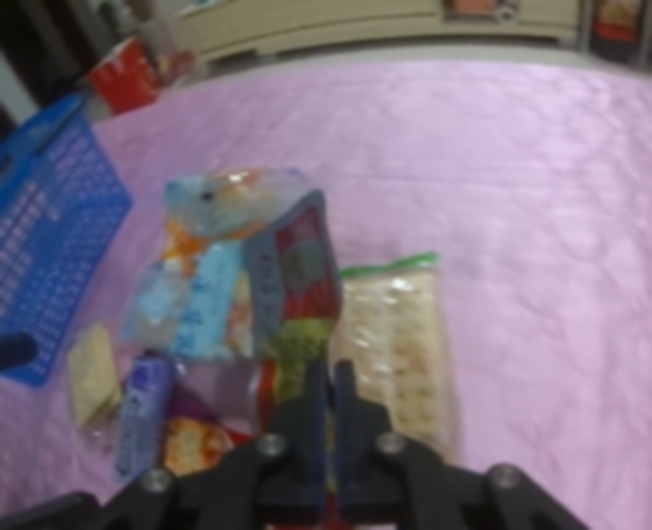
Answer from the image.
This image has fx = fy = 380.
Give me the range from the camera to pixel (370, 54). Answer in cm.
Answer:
129.6cm.
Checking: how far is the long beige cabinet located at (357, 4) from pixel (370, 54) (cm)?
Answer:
22.3cm.
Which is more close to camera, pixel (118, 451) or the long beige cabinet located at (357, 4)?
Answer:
Pixel (118, 451).
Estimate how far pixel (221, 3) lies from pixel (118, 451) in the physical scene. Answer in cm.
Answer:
167.1cm.
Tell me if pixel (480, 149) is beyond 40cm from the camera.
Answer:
No.
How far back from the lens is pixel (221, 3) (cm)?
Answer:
126.4cm.
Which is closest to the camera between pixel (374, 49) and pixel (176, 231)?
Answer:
Pixel (176, 231).
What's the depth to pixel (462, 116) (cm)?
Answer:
29.6cm.
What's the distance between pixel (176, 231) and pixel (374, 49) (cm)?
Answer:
137.0cm.
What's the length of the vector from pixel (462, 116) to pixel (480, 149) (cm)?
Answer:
4.8cm.
